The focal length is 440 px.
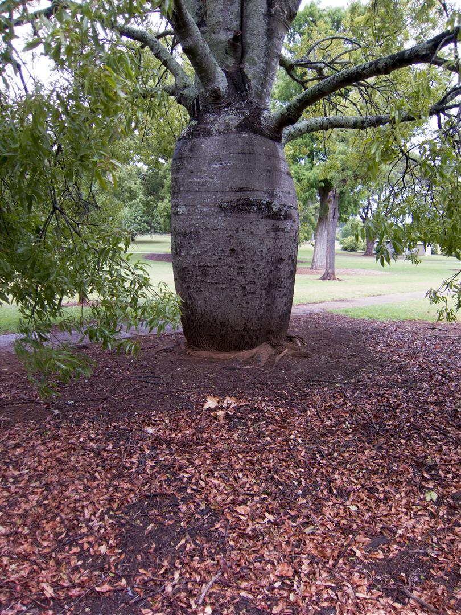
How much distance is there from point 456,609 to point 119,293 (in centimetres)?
221

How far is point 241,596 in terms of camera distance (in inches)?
79.7

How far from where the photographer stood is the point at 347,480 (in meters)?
2.82

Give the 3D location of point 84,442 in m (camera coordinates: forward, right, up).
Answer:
(3.20, -1.06, -0.97)

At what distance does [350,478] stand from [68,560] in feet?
5.62

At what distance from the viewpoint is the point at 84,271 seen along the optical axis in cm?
238

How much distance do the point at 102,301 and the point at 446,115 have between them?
131 inches

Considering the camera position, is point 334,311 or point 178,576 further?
point 334,311

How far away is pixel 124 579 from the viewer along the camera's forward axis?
210 centimetres

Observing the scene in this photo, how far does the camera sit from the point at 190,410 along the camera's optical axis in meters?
3.56

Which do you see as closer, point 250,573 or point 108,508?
point 250,573

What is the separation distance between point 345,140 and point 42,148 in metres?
15.7

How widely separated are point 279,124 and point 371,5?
4569 millimetres

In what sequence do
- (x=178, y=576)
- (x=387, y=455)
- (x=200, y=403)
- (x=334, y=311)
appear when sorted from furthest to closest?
1. (x=334, y=311)
2. (x=200, y=403)
3. (x=387, y=455)
4. (x=178, y=576)

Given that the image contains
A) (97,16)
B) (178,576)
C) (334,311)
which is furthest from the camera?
(334,311)

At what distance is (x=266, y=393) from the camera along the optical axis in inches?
151

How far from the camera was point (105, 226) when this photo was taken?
2490mm

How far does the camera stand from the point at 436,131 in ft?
9.33

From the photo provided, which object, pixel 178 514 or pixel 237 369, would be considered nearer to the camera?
pixel 178 514

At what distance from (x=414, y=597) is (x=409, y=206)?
8.48 feet

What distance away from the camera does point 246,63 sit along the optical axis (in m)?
4.33

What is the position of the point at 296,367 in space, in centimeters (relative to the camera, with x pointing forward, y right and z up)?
(440, 65, -60)

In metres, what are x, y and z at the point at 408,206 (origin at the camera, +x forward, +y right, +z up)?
(3.44, 1.38, 0.79)
